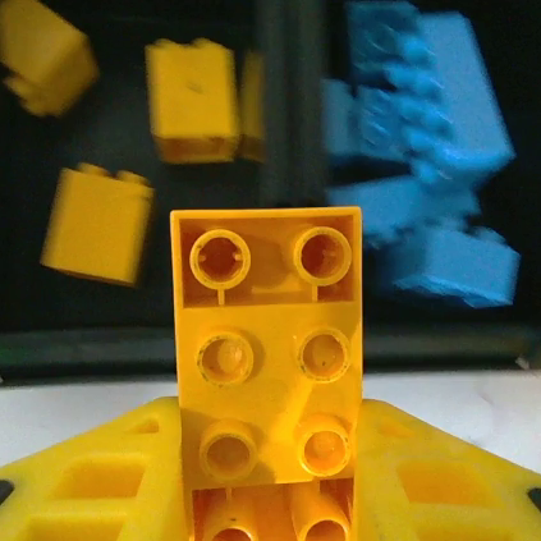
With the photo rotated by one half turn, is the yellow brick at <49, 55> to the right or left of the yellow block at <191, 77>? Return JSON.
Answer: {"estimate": "right"}
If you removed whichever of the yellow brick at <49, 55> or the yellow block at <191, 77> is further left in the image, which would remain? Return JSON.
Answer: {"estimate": "the yellow block"}
